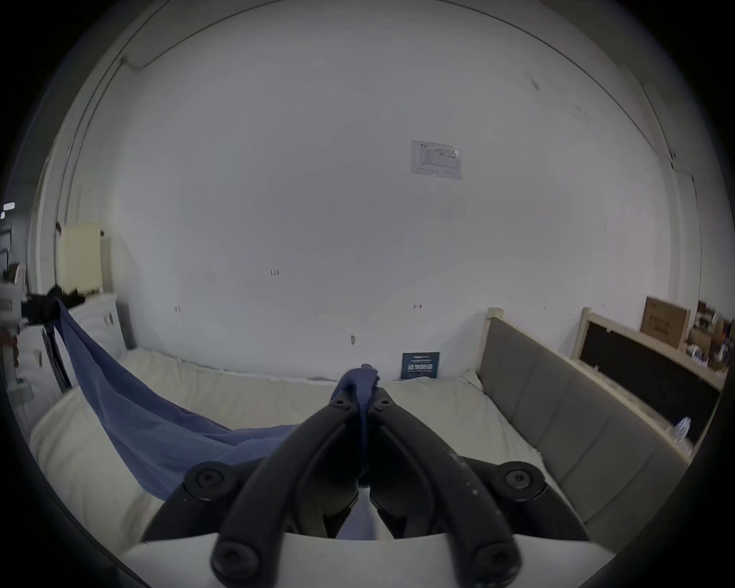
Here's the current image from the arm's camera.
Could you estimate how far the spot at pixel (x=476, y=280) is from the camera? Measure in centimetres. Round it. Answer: 89
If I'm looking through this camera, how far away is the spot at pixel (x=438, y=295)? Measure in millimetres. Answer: 898
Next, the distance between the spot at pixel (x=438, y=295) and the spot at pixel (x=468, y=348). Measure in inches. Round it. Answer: 12
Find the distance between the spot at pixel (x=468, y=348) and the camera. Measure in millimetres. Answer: 950
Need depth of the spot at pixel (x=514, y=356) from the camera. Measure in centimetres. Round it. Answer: 63
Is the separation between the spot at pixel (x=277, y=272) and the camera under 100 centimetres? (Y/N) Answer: Y
